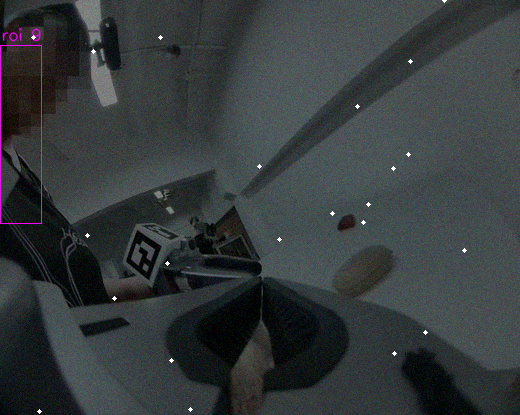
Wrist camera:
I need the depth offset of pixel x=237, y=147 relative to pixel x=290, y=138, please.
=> approx. 2.5 feet
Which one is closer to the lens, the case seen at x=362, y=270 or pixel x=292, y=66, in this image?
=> the case seen at x=362, y=270
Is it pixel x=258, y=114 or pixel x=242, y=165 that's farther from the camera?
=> pixel x=242, y=165
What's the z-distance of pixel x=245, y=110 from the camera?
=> approx. 5.0 feet
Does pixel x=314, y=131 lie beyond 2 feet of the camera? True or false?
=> true
